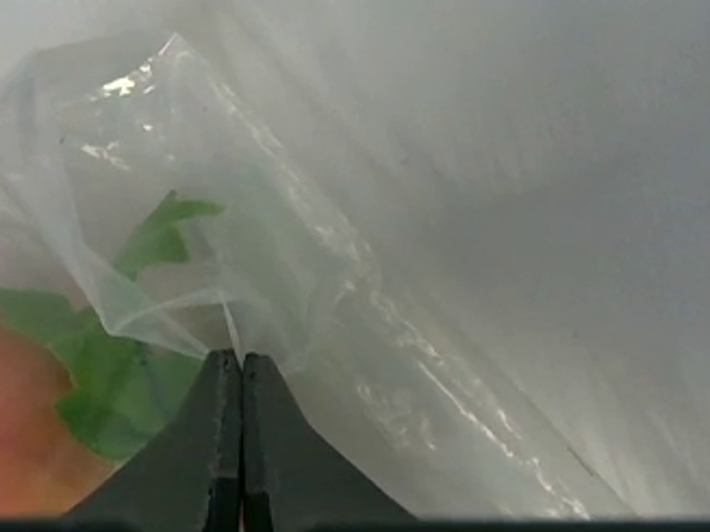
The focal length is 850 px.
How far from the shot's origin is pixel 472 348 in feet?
0.547

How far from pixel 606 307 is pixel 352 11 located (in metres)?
0.070

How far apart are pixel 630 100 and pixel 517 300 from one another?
0.040 meters

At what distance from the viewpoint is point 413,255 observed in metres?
0.168

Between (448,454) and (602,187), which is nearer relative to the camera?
(602,187)

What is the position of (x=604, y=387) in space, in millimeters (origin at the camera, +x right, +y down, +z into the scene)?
(43, 21, 155)

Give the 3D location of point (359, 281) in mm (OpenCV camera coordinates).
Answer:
(0, 3, 172)

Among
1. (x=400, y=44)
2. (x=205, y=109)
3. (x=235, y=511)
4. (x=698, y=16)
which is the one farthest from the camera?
(x=205, y=109)

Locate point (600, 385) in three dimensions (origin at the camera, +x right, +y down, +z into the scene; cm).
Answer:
(4.3, 2.1, 15.6)

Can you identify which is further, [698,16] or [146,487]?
[698,16]

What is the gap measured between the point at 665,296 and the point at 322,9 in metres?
0.081

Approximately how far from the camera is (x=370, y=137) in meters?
0.166

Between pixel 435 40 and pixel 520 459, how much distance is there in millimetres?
79

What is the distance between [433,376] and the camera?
0.169 metres

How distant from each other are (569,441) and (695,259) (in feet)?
0.136

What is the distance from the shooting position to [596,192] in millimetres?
147

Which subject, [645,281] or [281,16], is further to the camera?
[281,16]

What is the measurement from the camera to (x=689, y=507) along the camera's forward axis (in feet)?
0.502

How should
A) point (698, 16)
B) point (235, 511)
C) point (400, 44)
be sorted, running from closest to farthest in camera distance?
point (235, 511) → point (698, 16) → point (400, 44)

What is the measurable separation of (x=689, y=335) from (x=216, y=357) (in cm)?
7.7

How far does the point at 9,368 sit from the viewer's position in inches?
6.76

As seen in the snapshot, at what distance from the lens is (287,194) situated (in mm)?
175

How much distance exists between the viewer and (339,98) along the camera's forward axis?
16.7cm
